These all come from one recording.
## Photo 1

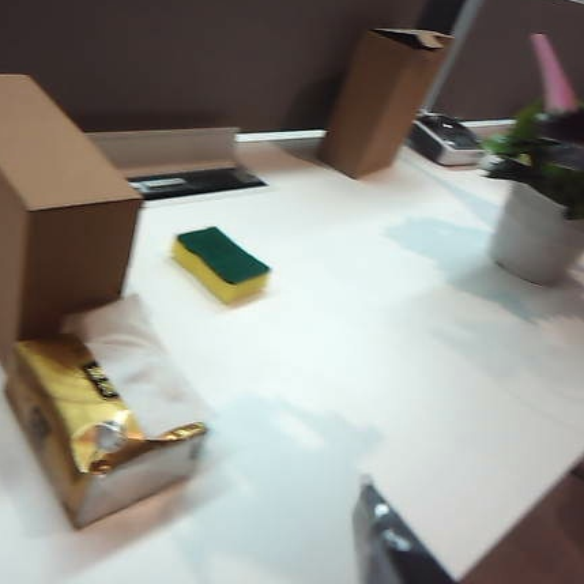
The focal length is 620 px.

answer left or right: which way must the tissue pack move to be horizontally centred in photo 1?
right
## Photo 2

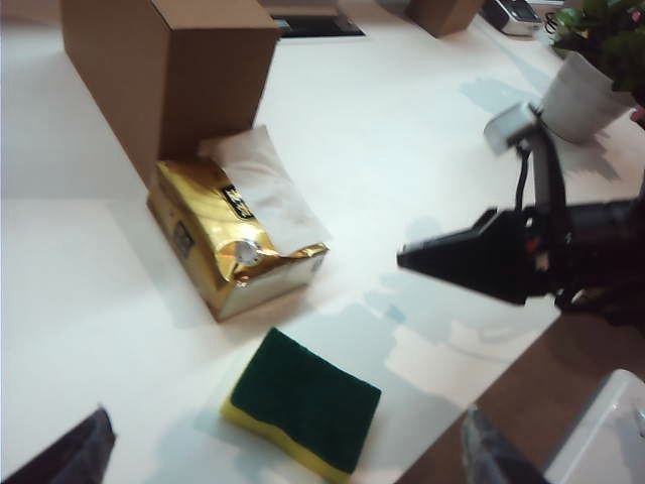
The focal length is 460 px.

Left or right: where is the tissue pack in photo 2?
left
